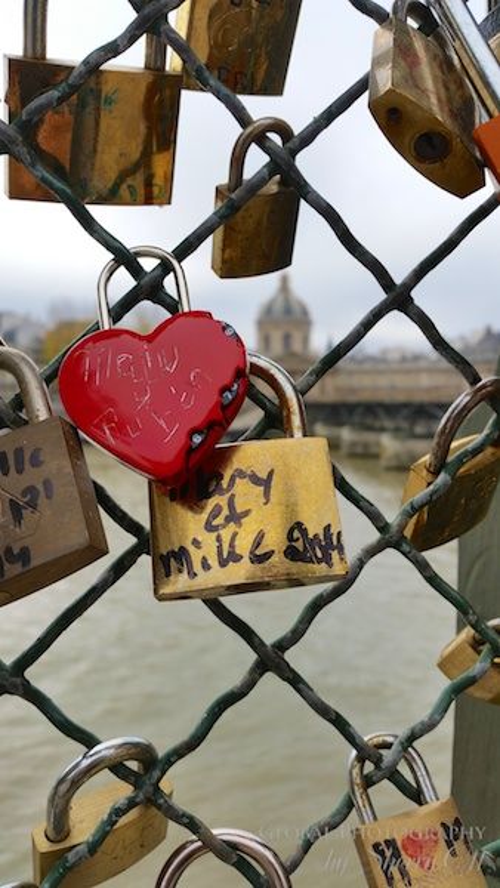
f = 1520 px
[INFO] breadth of the brass padlock located at (250, 514): 56 millimeters
[INFO] the brass padlock located at (250, 514) z-depth: 384 millimeters
[INFO] the red heart-shaped padlock located at (157, 389) width, estimated: 46 millimeters
[INFO] camera range to the red heart-shaped padlock located at (157, 389): 383 millimeters
[INFO] depth reading for the silver padlock located at (238, 844): 424 millimeters
